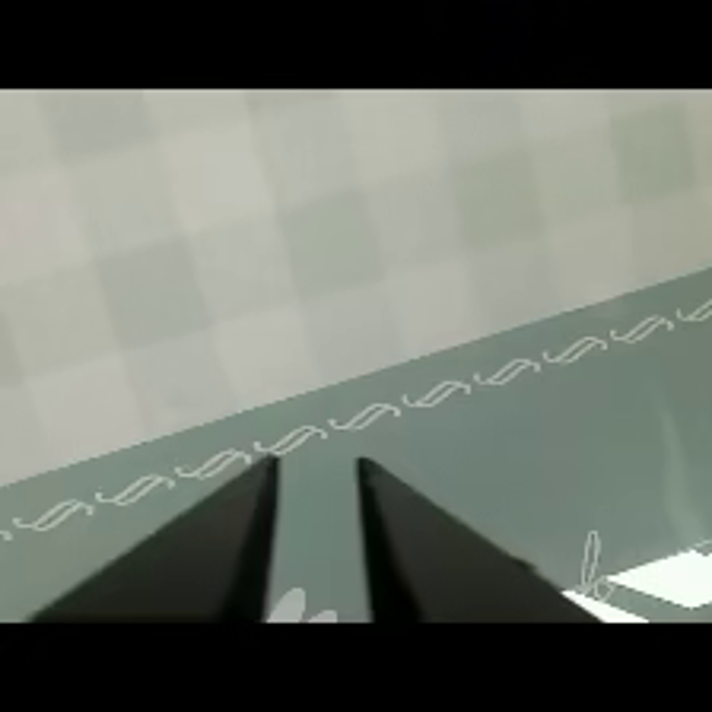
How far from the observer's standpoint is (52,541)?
12.62 inches

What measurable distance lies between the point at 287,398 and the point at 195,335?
0.048m

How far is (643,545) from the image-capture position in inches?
14.88

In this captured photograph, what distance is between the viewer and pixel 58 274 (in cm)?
30.8

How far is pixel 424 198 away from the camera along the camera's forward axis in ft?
1.096

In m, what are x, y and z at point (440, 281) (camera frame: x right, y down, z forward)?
(0.048, -0.039, 0.341)

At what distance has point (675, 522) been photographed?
38.0 cm

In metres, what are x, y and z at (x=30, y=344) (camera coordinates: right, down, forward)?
(-0.122, -0.010, 0.309)

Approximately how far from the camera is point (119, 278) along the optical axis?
312 mm

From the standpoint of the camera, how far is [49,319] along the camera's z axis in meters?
0.309

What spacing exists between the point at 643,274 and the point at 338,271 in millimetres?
147

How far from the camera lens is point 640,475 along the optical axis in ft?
1.224

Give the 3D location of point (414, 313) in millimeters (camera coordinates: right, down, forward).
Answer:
(37, -25, 341)

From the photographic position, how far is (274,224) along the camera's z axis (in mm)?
322

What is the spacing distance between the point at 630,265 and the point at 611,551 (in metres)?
0.139

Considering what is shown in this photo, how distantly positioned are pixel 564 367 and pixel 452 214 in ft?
0.295

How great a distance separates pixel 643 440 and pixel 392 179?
17.6cm

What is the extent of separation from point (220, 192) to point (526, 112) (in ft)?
0.457
